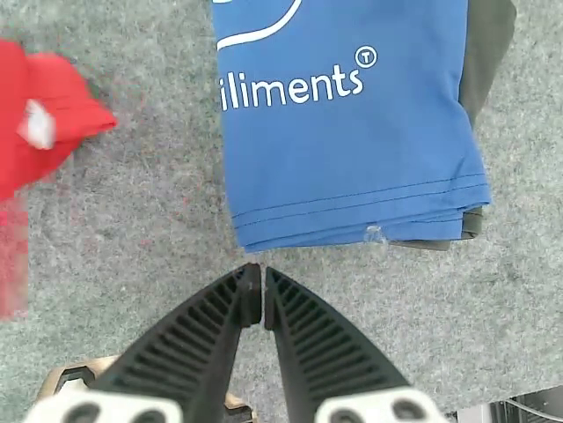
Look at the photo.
Q1. what's the real distance pixel (423, 208) to the blue shirt at pixel (339, 115)
I need it in m.
A1. Somewhere around 0.073 m.

Q2. Tell me by how much pixel (533, 62) is farther from the camera than the blue shirt at pixel (339, 115). I need it in m.
A2. 0.059 m, approximately.

Q3. Figure out whether pixel (450, 85) or pixel (208, 328) is nearer the camera.
A3. Pixel (208, 328), by the look of it.

Q4. What is the depth value of pixel (460, 272)? I need it in m.
A4. 0.298 m from the camera.

Q5. What's the depth to pixel (76, 236)? I need it in m.
A5. Roughly 0.243 m from the viewpoint.

Q6. Where along the depth axis is pixel (423, 208), counting from the camera? I need it in m.
A6. Somewhere near 0.234 m.

Q7. Not the pixel distance, the real one: how far is pixel (358, 33) from pixel (533, 62)? I need it in m.
A7. Roughly 0.150 m in a straight line.

Q8. Find the distance between pixel (358, 33) and the camera. I need it in m.
A8. The depth is 0.228 m.

